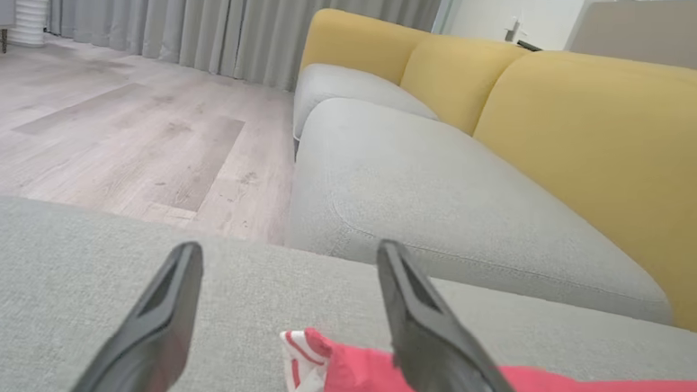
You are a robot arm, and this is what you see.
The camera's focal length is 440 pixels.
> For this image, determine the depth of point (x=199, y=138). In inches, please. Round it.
72
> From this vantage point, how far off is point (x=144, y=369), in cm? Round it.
7
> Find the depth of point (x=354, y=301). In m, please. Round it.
0.35
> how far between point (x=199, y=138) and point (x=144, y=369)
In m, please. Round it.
1.88
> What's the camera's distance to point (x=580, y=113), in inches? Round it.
45
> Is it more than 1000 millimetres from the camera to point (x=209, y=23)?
yes
